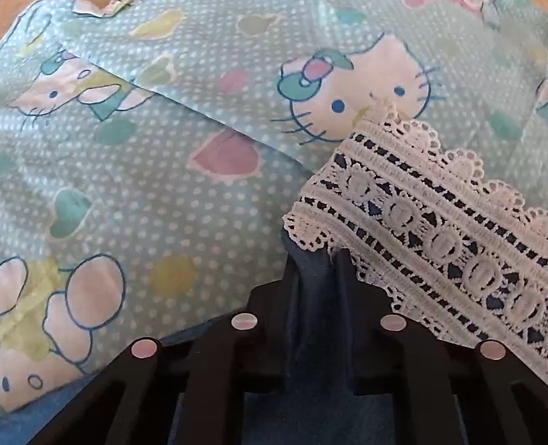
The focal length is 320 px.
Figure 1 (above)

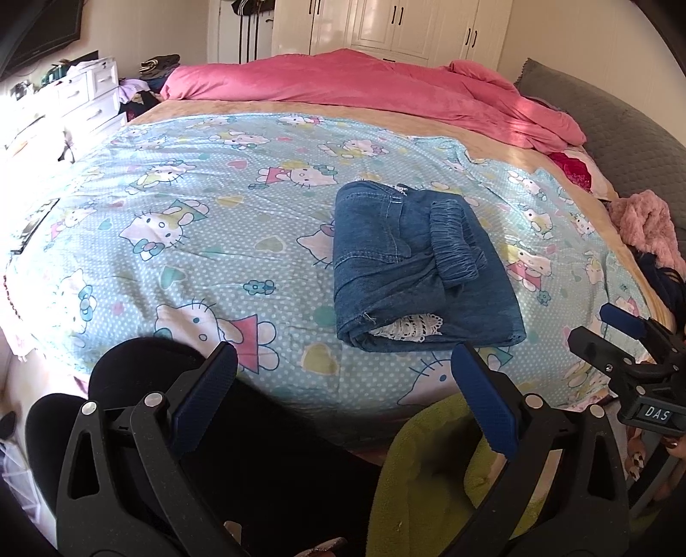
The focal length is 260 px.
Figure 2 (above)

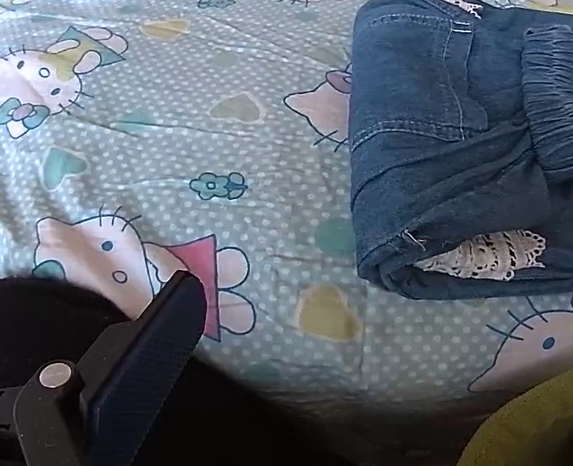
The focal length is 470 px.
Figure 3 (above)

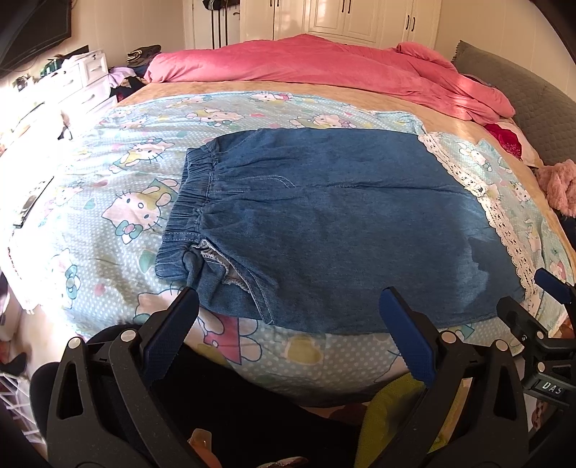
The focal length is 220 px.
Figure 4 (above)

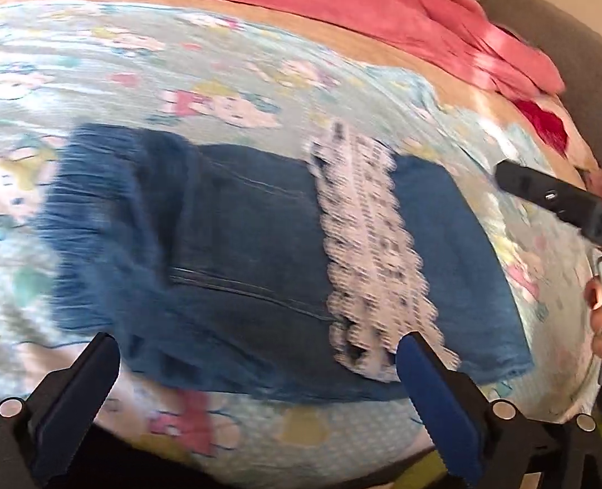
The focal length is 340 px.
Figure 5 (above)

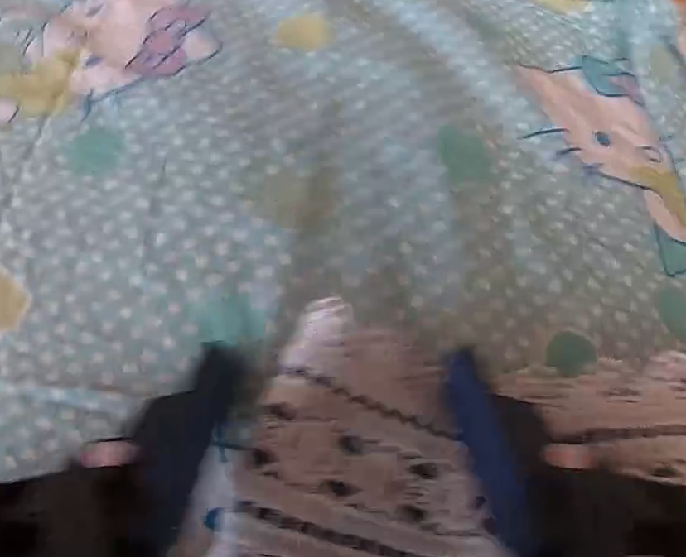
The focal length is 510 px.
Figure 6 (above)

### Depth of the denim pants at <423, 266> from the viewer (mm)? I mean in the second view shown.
211

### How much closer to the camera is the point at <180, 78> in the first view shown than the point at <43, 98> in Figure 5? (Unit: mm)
65

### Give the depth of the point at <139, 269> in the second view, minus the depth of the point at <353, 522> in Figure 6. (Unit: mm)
125

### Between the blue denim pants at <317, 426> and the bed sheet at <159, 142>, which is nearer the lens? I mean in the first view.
blue denim pants

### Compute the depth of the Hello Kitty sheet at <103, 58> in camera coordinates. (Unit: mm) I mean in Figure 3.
295

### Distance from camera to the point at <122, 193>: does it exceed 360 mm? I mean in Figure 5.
no

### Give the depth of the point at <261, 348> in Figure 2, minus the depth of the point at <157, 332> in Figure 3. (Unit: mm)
111

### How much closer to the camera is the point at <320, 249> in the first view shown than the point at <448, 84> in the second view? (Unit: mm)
783

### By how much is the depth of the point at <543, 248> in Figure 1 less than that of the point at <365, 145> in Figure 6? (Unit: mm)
68

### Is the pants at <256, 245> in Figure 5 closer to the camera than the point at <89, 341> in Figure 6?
no

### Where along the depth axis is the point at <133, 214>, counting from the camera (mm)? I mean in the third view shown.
236

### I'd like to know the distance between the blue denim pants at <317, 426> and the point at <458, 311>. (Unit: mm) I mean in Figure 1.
60

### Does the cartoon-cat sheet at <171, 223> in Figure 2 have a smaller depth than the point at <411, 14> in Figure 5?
yes

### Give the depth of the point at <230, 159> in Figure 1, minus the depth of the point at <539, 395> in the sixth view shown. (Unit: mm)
27

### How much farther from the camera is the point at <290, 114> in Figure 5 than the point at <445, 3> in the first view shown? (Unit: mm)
147

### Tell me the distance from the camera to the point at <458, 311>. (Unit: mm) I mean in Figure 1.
92

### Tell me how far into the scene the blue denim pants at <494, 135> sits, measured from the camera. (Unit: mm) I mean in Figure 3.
197

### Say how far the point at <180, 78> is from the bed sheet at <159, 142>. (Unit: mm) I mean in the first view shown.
44

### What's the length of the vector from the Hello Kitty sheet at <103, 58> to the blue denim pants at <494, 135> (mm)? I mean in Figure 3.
256

